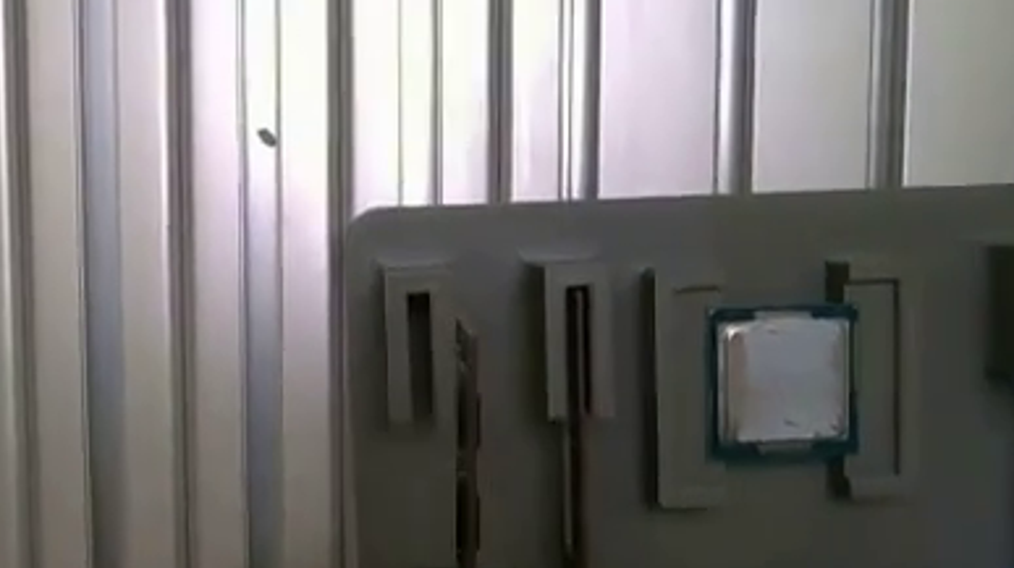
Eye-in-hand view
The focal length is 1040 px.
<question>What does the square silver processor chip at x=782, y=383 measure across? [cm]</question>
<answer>The square silver processor chip at x=782, y=383: about 3.4cm.</answer>
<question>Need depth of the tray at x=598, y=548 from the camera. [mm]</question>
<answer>It's roughly 257mm from the lens.</answer>
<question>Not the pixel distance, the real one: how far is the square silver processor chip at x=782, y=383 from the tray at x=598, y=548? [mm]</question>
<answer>I get 60mm.</answer>
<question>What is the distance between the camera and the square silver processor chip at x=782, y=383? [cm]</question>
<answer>It's roughly 24.5cm from the lens.</answer>
